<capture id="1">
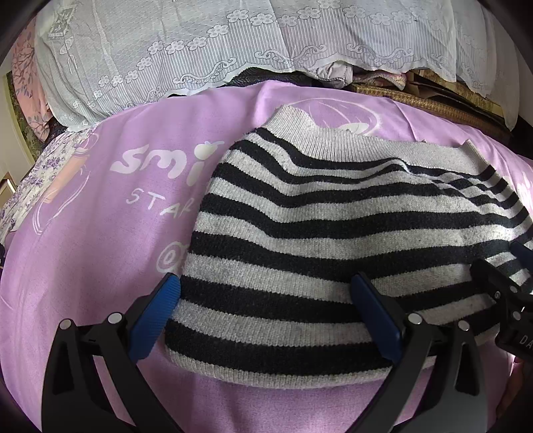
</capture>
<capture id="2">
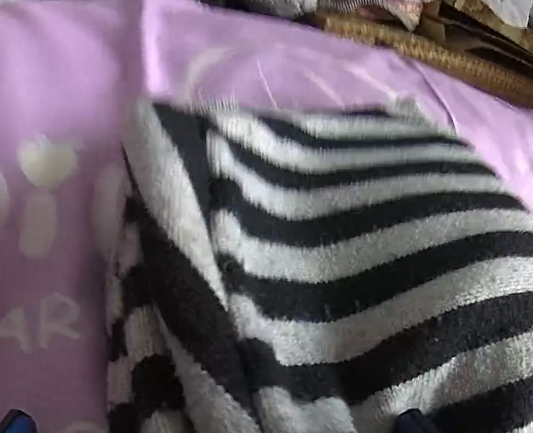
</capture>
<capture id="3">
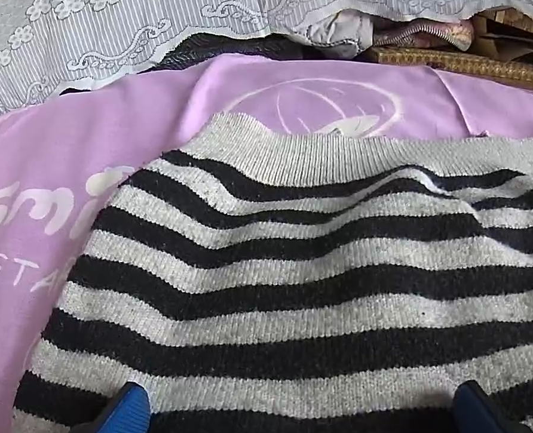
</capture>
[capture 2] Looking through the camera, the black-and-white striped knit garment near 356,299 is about 12.0 cm away.
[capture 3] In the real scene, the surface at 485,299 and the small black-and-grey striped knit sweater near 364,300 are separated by 4.9 cm, point to point.
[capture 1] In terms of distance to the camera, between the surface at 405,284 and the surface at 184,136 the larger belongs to the surface at 184,136.
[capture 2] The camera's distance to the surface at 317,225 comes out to 14.1 cm.
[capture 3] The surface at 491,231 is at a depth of 15.3 cm.
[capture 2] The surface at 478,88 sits 58.0 cm from the camera.
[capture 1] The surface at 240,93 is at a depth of 34.1 cm.
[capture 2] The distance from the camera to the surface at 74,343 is 12.7 cm.
